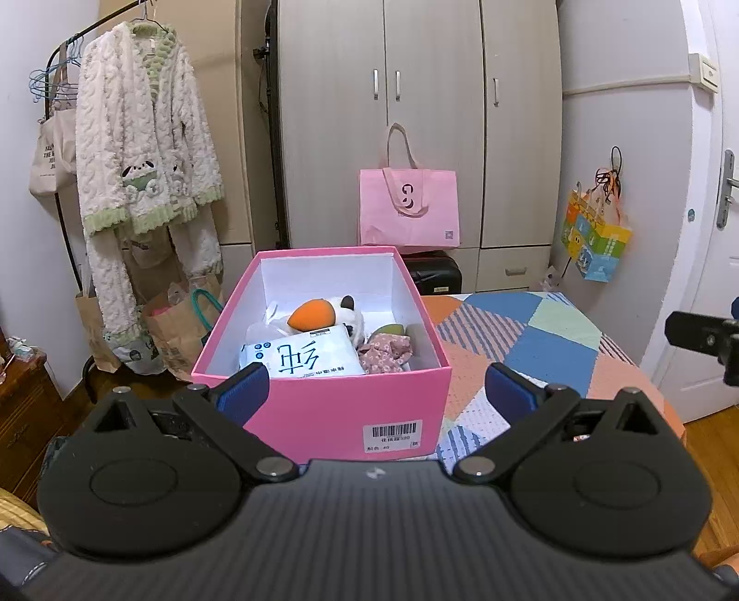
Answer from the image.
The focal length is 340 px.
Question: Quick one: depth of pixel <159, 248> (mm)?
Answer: 1184 millimetres.

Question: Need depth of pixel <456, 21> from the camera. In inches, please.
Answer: Around 35.5 inches.

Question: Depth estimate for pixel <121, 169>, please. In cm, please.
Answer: Close to 68.0 centimetres.

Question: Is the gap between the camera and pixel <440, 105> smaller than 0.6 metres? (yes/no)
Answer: No

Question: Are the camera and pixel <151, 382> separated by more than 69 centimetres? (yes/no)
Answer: Yes

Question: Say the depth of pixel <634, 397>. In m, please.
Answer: Approximately 0.073 metres.

